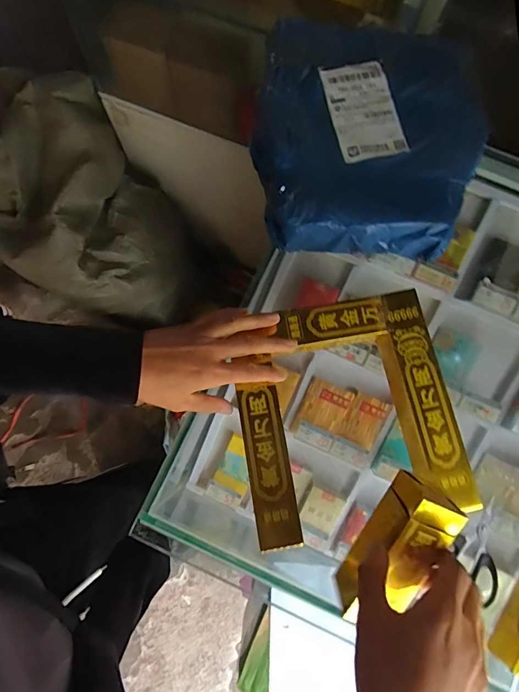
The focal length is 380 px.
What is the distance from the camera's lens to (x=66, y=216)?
33.55 inches

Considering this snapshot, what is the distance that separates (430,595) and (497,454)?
14.35 inches

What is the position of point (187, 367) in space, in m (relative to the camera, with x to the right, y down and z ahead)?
(-0.065, 0.019, 0.347)

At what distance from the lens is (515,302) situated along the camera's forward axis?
1.665 ft

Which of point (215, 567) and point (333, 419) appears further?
point (215, 567)

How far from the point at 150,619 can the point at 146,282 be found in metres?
0.984

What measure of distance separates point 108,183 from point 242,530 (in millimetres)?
784

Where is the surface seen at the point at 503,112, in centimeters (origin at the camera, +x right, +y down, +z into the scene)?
(41.2, -39.3, 64.6)

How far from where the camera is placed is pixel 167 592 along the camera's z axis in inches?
45.42

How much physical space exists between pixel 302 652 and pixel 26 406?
110.0 centimetres

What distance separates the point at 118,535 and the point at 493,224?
800 millimetres

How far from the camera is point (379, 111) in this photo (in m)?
0.428

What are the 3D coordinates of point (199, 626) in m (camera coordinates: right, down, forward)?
(-0.177, 0.829, 1.134)

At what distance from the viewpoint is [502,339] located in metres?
0.528

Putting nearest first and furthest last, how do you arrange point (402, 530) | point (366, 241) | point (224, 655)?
point (402, 530)
point (366, 241)
point (224, 655)

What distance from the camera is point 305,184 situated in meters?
0.416

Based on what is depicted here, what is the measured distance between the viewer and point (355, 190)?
413 millimetres

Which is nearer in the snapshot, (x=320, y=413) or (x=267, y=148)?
(x=267, y=148)

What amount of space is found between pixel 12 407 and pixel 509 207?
4.683 feet

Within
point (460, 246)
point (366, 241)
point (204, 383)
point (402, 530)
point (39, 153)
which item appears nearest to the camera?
point (402, 530)

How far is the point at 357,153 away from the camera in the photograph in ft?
1.380

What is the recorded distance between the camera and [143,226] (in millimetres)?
974
